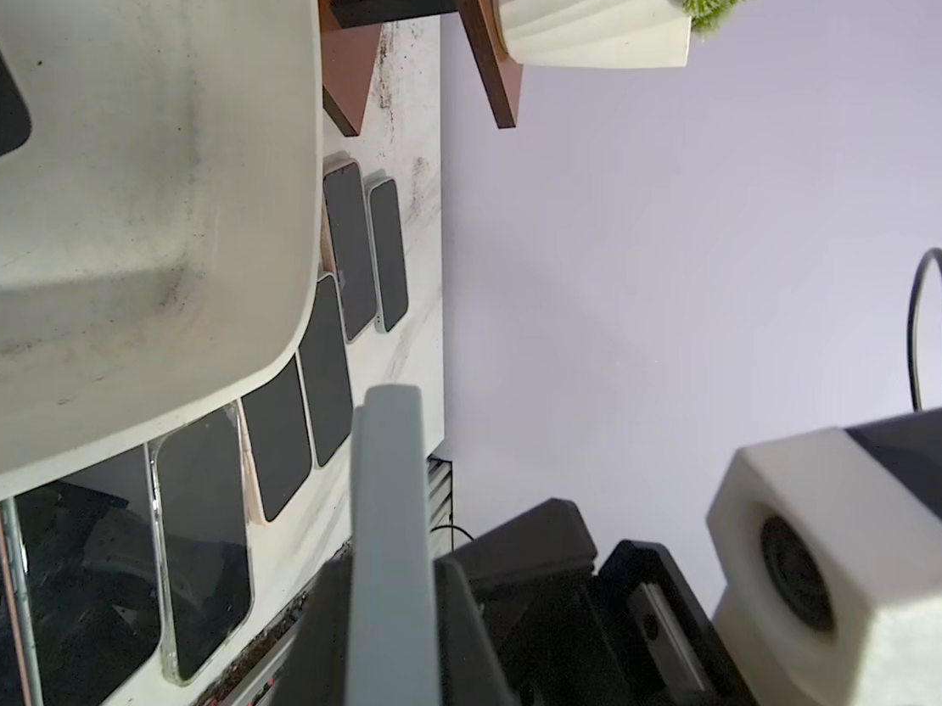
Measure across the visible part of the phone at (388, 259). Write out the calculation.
Real size ≈ 15.3 cm
Opposite edges: (381, 180), (394, 326)
Apparent size = √((394 − 381)² + (326 − 180)²) = 147 px
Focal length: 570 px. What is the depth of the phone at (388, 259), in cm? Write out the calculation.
Distance = focal length × real size ÷ apparent size = 570 × 15.3 ÷ 147 = 59.3 cm
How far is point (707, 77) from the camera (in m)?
0.683
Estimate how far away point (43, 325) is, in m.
0.275
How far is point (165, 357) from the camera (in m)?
0.307
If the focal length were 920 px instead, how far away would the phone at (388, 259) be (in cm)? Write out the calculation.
Distance = focal length × real size ÷ apparent size = 920 × 15.3 ÷ 147 = 95.8 cm
